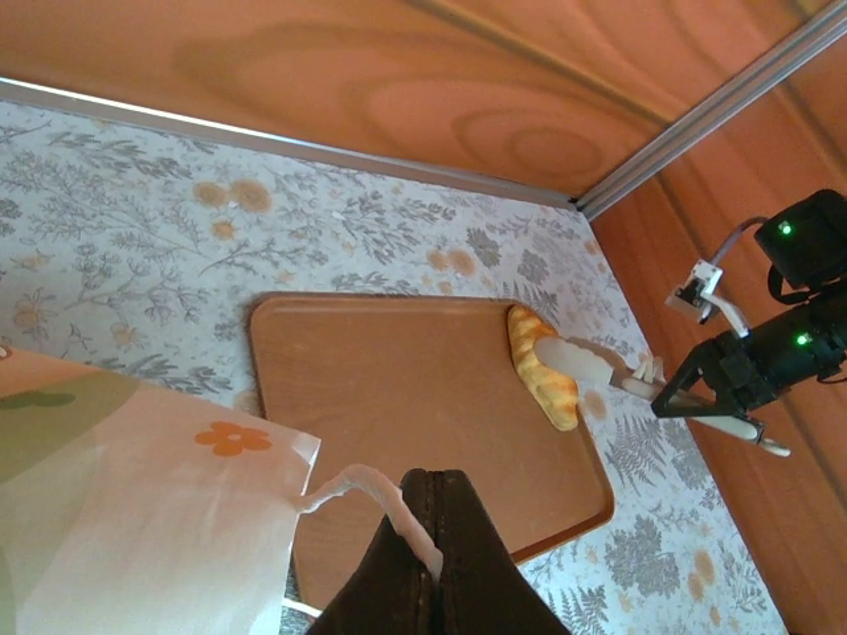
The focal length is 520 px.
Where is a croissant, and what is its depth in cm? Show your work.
Location: (553, 389)
Edge pixels: (519, 305), (566, 430)
Apparent size = sqrt((566 - 519)^2 + (430 - 305)^2) = 134 px
Real size ≈ 15.3 cm
Depth = focal length * real size / apparent size = 520 * 15.3 / 134 = 59.4 cm
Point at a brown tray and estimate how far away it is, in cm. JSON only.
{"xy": [404, 382], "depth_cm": 49.4}
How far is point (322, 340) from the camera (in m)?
0.463
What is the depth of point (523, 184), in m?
0.845
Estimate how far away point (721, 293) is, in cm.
78.3
